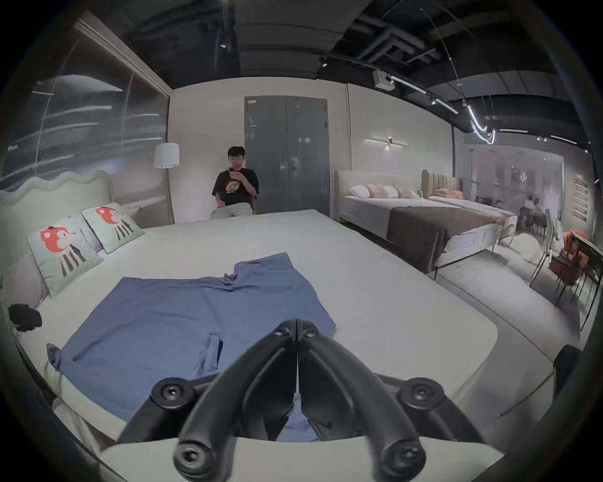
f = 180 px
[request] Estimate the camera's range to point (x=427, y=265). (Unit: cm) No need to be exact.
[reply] 128 centimetres
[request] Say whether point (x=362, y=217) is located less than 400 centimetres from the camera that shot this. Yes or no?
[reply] yes
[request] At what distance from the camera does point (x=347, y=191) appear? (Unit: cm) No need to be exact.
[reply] 297 centimetres
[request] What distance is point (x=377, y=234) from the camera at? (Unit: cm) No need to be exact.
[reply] 205 centimetres
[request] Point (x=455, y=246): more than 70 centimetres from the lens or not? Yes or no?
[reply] yes
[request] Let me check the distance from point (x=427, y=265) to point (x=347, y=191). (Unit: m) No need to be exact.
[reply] 2.02 metres
